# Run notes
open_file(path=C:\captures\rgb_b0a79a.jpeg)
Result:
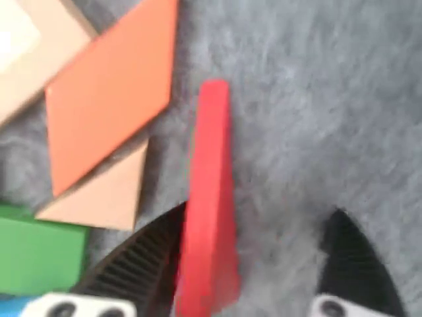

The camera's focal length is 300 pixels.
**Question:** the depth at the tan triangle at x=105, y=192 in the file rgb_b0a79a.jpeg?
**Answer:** 4.0 inches.

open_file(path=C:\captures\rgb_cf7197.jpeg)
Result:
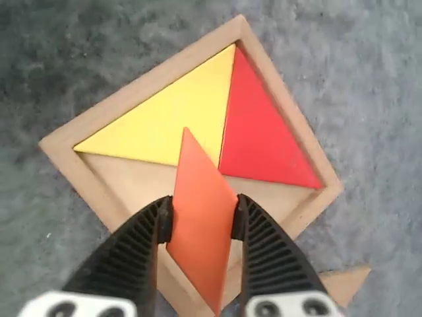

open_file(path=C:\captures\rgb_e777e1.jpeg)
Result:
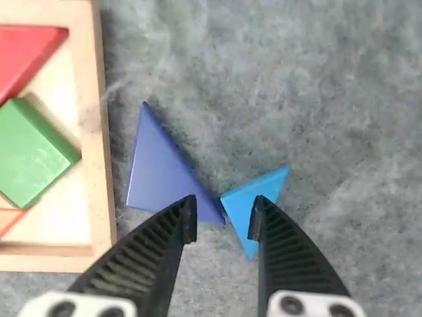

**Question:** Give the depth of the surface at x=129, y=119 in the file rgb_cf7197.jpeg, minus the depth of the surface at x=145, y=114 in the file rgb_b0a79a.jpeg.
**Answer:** 2.2 inches.

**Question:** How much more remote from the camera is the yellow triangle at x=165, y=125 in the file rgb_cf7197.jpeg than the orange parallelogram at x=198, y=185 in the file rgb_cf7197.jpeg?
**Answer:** 1.2 inches.

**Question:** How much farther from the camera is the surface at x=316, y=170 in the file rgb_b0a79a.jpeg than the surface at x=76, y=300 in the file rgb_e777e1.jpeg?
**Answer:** 1.6 inches.

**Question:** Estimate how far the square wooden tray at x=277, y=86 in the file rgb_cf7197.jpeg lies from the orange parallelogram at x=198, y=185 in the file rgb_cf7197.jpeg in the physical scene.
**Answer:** 3.4 inches.

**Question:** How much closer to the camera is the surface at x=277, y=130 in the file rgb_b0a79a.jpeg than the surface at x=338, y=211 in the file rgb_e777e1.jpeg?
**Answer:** 1.7 inches.

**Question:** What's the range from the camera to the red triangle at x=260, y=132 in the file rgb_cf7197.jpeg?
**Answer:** 6.7 inches.

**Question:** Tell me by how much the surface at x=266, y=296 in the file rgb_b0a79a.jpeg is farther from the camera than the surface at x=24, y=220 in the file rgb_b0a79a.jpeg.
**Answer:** 1.2 inches.

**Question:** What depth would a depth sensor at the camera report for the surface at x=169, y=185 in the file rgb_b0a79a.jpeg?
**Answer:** 4.3 inches.

